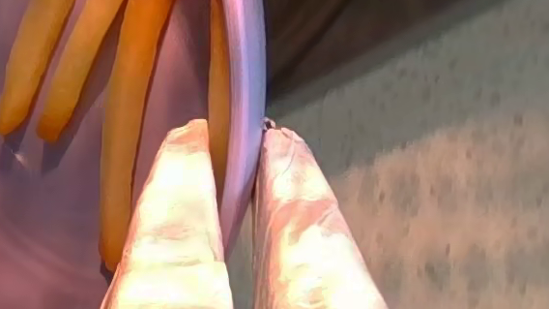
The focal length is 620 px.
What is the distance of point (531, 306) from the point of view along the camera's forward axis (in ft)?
0.64

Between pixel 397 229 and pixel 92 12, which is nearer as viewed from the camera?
pixel 92 12

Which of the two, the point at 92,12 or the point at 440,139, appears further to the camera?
the point at 440,139

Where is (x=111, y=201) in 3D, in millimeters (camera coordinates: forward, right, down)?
(158, -42, 12)

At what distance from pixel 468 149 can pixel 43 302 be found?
0.448 feet

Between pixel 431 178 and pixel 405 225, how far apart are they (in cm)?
1.8

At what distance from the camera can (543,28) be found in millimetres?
183

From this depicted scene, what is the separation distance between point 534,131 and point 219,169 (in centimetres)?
11.1

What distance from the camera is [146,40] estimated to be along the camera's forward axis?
144mm

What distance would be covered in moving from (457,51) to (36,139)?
12.9cm

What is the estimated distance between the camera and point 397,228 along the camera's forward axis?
21.4cm

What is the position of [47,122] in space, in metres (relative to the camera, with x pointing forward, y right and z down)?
(0.174, -0.066, -0.009)

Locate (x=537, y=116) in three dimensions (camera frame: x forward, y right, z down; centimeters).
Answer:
(18.7, 7.2, -1.0)

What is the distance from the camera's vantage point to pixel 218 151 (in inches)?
4.46

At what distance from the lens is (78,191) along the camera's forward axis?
0.18m

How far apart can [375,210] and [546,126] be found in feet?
0.19

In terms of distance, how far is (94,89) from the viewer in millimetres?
168

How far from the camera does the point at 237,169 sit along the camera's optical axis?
11.0 cm

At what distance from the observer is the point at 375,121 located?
0.21m

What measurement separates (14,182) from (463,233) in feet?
0.47
